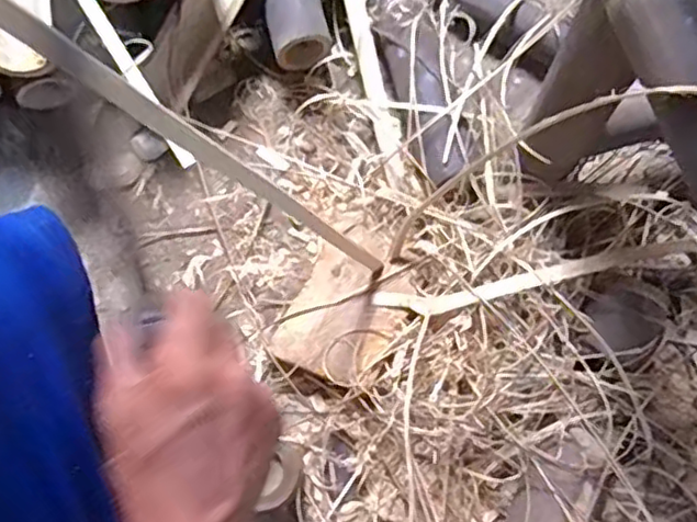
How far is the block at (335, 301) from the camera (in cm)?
74.1
